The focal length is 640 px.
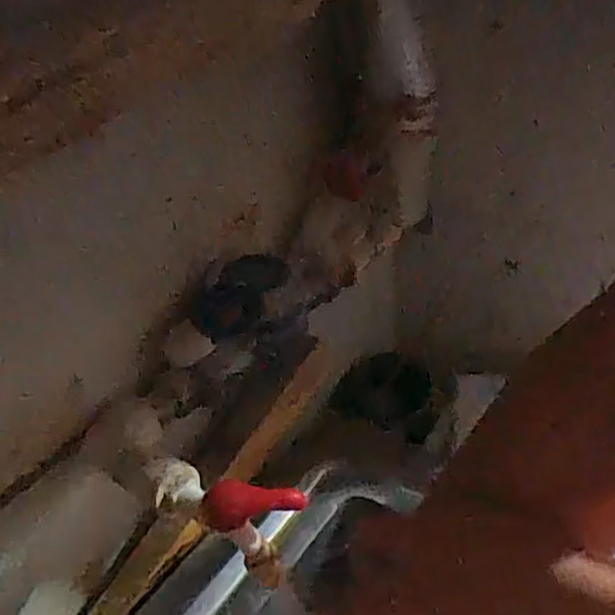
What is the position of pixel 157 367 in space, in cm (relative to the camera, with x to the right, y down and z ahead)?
(-12.3, 4.9, 52.9)

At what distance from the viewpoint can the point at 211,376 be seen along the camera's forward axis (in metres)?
0.55

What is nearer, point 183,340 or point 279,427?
point 183,340

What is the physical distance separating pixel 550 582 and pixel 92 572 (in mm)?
374

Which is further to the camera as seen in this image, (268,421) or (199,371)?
(268,421)

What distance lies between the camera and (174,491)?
0.43 metres

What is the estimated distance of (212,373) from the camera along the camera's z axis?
1.804ft

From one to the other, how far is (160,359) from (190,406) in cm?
5.1

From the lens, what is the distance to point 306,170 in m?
0.54

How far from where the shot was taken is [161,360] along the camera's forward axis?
0.53 metres

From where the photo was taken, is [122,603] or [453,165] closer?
[122,603]

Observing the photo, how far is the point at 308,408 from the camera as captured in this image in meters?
0.61

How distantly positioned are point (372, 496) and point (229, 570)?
5.57 inches

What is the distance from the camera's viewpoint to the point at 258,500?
39.1cm

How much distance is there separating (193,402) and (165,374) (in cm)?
3.7

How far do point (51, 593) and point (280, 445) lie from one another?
225 millimetres

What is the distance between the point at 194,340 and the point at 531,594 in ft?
1.13

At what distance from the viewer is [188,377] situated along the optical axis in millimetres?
540

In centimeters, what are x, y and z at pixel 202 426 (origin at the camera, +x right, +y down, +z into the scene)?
(-9.2, 10.4, 56.1)

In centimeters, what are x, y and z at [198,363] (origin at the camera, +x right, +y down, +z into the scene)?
(-9.1, 4.7, 54.1)

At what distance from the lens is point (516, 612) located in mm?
520
